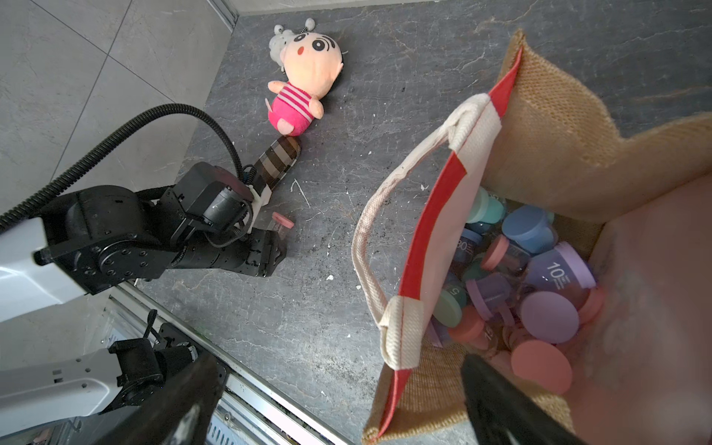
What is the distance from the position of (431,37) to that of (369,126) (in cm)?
18.8

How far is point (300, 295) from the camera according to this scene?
43.5 centimetres

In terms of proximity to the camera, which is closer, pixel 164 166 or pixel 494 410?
pixel 494 410

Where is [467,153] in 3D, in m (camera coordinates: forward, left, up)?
(0.165, -0.082, 0.043)

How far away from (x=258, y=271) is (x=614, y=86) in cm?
55.3

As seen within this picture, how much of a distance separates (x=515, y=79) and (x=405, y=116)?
28.8cm

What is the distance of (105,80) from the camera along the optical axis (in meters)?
0.523

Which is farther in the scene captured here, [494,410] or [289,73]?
[289,73]

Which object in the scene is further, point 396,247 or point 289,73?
point 289,73

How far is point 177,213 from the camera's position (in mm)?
243

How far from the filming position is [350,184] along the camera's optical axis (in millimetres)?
445

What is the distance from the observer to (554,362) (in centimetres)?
22.3

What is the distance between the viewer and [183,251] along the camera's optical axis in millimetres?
266

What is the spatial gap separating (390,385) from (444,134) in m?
0.162

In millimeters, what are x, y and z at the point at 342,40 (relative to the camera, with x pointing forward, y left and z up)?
(523, 4, 356)

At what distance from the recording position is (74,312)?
56.4 centimetres

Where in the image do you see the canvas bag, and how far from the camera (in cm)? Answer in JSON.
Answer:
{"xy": [547, 127], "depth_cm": 16.5}

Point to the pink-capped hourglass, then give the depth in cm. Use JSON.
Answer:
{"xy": [284, 221], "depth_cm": 46.3}

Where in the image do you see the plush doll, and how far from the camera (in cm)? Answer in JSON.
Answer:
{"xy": [303, 77], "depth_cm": 43.6}

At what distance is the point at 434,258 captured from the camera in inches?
7.82
